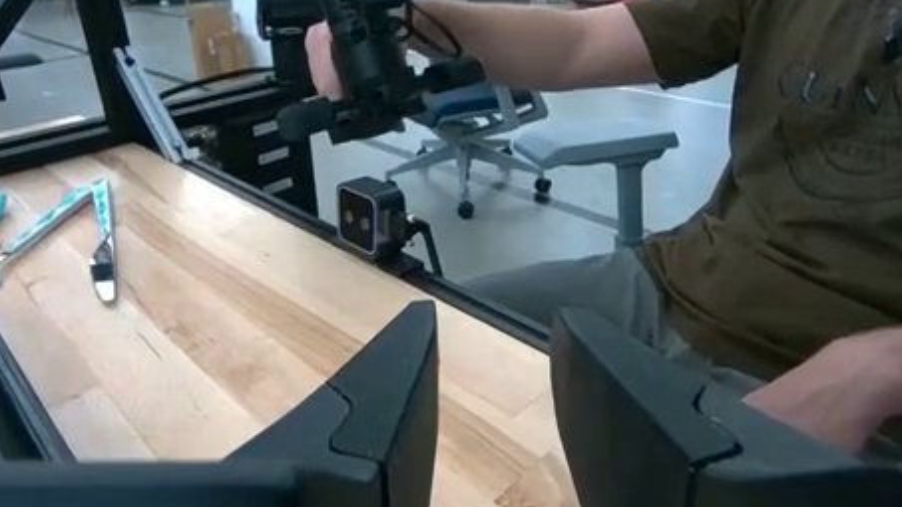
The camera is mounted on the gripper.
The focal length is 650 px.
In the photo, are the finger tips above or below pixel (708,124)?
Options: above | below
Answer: below
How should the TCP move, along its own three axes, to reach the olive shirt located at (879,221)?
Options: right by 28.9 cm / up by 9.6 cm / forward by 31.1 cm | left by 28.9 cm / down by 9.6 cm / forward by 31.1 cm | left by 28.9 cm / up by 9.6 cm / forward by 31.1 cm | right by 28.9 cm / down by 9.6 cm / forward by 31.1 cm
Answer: right by 28.9 cm / down by 9.6 cm / forward by 31.1 cm
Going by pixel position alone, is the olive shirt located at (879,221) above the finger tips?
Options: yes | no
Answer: yes
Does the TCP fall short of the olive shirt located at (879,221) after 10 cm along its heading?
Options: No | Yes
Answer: Yes
